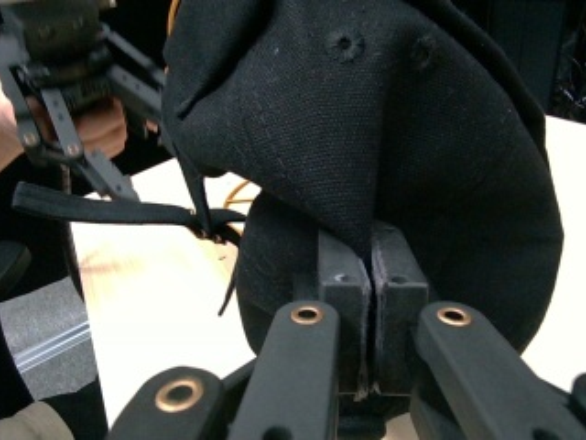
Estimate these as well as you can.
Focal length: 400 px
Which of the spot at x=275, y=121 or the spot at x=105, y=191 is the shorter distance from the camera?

the spot at x=275, y=121

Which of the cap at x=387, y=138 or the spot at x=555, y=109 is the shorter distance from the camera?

the cap at x=387, y=138

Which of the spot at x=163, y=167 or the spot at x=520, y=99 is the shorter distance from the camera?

the spot at x=520, y=99

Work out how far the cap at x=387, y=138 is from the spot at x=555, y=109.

1.606 m

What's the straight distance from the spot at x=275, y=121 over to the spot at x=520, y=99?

0.073 m

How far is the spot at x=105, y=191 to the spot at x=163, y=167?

0.437 m

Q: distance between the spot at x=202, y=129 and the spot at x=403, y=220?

0.061 m

